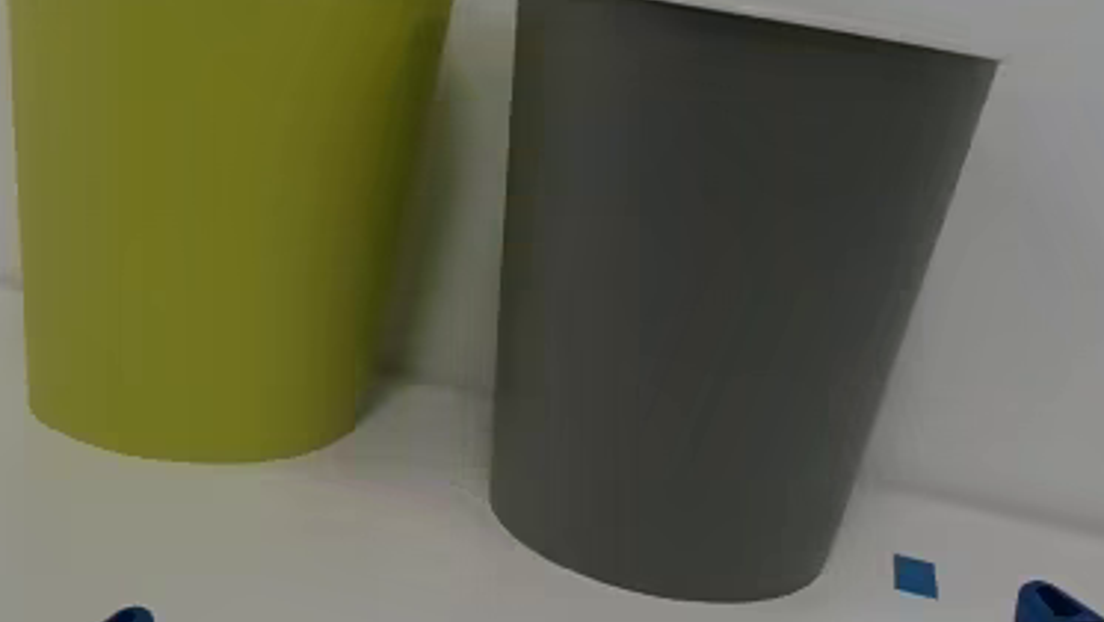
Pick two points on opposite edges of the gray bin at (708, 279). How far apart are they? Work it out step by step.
Physical size ≈ 16.1 cm
Edge pixels: (505, 270), (899, 338)
Size in pixels = sqrt((899 - 505)^2 + (338 - 270)^2) = 400 px
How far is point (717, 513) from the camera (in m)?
0.454
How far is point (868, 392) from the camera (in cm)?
46.8
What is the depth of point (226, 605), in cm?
40.6
